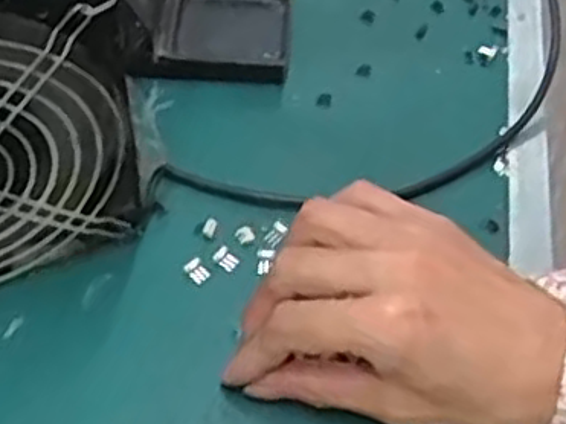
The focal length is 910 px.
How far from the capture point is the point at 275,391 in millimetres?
366

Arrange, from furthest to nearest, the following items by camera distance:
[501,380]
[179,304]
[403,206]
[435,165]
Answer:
1. [435,165]
2. [179,304]
3. [403,206]
4. [501,380]

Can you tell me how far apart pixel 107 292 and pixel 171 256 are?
32 mm

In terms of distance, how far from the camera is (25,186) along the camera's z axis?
14.38 inches

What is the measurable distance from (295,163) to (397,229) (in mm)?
128

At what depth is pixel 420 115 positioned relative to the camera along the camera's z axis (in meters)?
0.485

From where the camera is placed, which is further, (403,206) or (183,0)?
(183,0)

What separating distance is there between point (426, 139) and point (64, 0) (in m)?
0.225

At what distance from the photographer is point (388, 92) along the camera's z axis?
49.1 cm

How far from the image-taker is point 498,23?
519 mm

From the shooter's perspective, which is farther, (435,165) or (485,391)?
(435,165)

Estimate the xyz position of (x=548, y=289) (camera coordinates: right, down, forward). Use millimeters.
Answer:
(104, 29, 359)

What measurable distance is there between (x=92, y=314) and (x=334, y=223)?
0.116 metres

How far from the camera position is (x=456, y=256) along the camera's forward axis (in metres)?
0.347

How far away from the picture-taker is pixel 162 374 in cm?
38.6

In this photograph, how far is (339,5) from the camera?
0.521 meters

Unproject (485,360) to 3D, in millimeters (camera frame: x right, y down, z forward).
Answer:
(72, 51, 328)

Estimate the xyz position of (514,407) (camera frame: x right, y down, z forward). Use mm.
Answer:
(83, 69, 336)

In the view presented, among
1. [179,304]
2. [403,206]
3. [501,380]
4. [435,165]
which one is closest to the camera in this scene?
[501,380]

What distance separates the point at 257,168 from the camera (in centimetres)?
46.6

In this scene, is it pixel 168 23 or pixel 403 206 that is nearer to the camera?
pixel 403 206

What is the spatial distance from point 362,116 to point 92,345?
18.3 cm

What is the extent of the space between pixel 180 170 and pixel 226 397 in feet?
0.393
